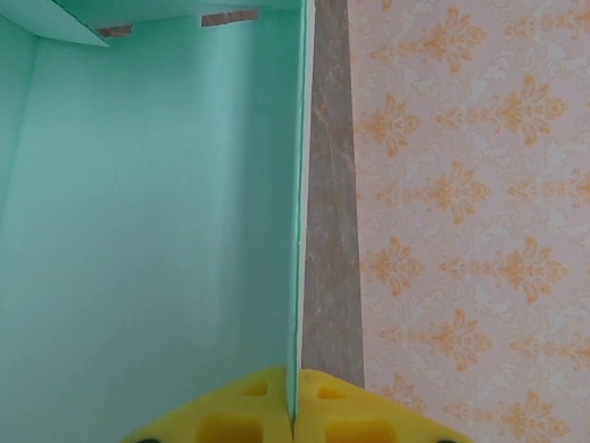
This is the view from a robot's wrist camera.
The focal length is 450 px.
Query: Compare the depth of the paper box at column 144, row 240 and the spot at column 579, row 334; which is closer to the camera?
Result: paper box at column 144, row 240
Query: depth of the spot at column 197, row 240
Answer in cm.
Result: 13.7
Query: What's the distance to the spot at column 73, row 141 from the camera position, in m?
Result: 0.151
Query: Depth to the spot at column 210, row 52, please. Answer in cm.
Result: 14.4
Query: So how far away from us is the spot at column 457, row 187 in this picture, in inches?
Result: 16.5
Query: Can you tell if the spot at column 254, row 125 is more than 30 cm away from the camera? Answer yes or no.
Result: no
